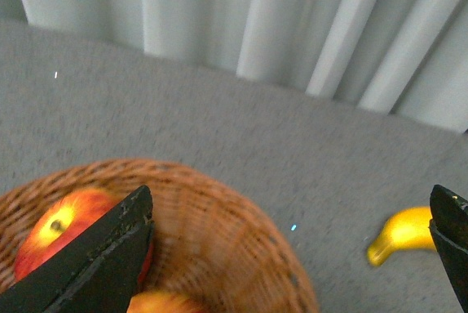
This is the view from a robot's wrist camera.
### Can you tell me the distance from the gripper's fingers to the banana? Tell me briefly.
Approximately 247 millimeters.

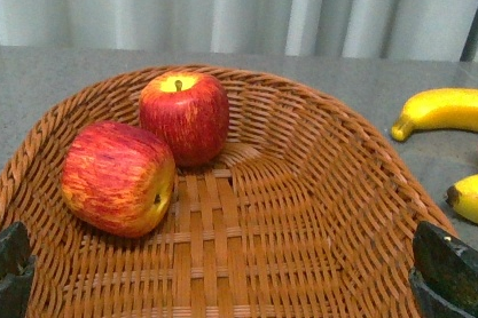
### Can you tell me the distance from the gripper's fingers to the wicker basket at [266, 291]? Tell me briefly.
Approximately 180 millimeters.

